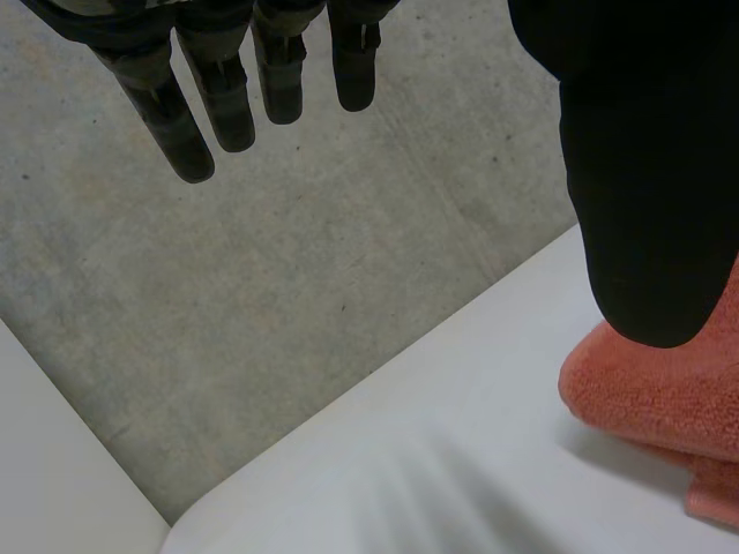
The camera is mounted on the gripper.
> I need to know which of the surface at (516, 331) and the surface at (137, 397) is farther from the camera.
The surface at (137, 397).
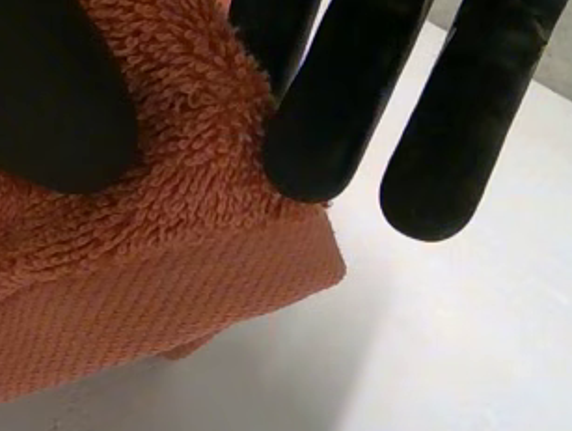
> I need to know which of the surface at (25, 430) and the surface at (565, 379) is farther from the camera.
The surface at (565, 379).
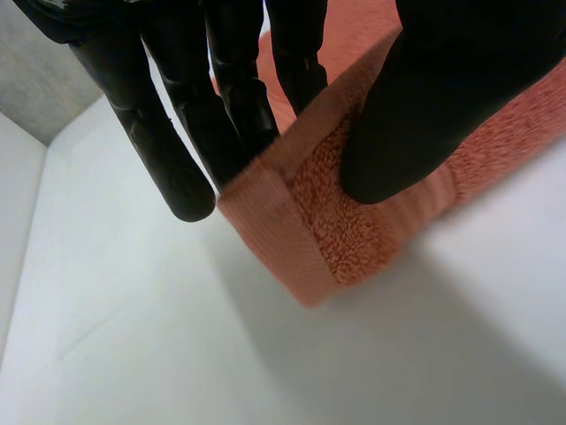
> I need to know which of the surface at (220, 307) and the surface at (94, 324) is farther from the camera.
The surface at (94, 324).
